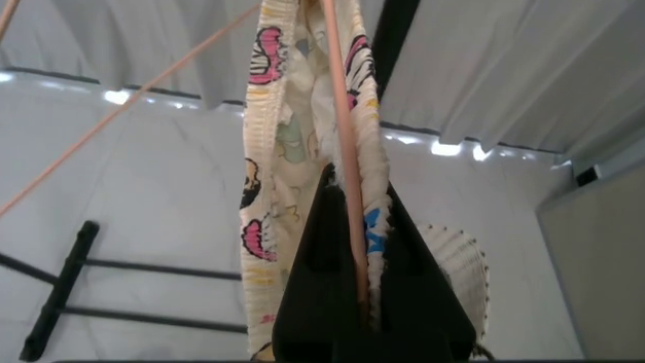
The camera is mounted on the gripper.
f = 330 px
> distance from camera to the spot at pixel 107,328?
Somewhere near 967 millimetres.
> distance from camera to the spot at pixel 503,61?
Somewhere near 1138 millimetres.
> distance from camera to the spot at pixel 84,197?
Somewhere near 1148 millimetres.
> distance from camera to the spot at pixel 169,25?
Somewhere near 1123 millimetres.
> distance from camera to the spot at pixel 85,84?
Somewhere near 1354 millimetres.
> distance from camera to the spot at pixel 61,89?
Somewhere near 1336 millimetres.
